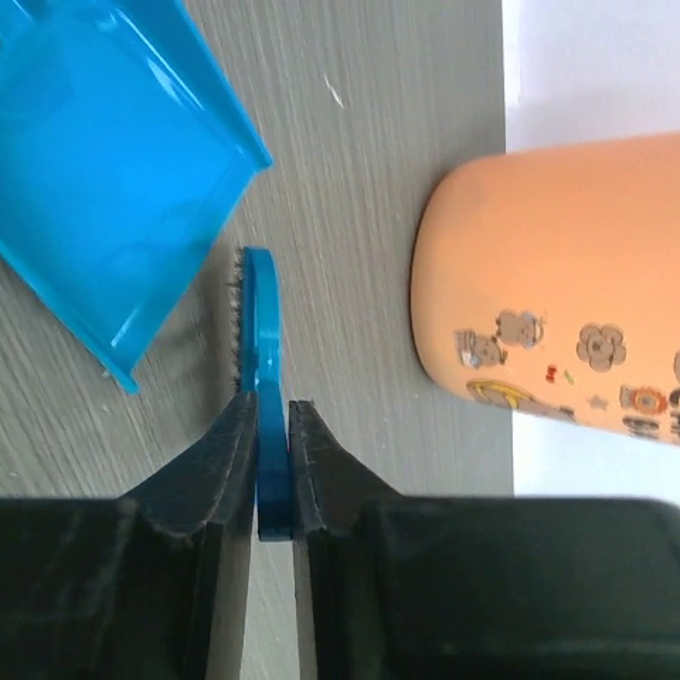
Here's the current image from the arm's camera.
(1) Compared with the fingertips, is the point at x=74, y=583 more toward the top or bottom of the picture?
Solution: The point at x=74, y=583 is closer to the bottom edge than the fingertips.
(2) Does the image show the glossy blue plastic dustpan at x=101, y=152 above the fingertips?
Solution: Yes.
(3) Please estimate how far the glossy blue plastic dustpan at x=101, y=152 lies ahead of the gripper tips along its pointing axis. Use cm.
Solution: 10.4 centimeters in the pointing direction.
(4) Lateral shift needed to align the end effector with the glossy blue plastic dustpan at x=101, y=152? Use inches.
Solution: Something like 2.6 inches to the left.
